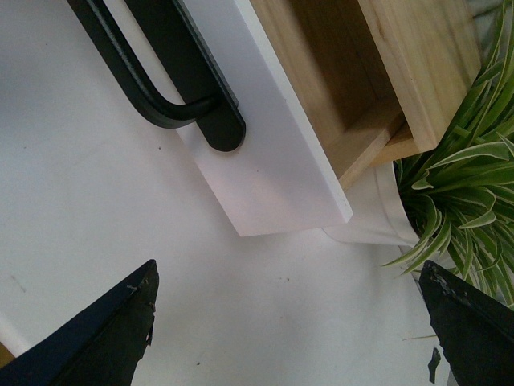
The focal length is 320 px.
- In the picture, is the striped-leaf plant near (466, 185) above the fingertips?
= yes
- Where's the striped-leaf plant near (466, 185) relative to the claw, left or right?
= right
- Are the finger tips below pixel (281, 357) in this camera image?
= no
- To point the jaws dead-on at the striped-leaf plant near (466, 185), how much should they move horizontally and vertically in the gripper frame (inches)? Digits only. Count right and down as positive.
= (7.6, 2.9)
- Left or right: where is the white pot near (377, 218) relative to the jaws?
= right
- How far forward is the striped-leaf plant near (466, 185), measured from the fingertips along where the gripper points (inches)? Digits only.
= 7.7
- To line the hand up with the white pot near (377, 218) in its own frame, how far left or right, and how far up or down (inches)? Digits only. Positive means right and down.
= (5.0, 5.1)
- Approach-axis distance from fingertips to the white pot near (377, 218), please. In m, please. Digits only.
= 0.223
